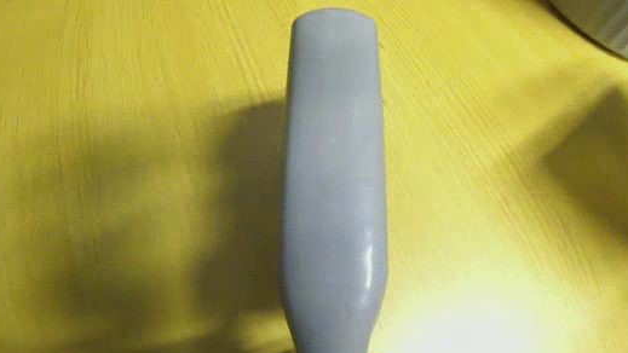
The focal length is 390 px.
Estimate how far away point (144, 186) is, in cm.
19.0
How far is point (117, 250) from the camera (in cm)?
17.5
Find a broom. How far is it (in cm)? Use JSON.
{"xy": [335, 173], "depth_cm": 10.8}
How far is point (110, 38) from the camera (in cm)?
22.9
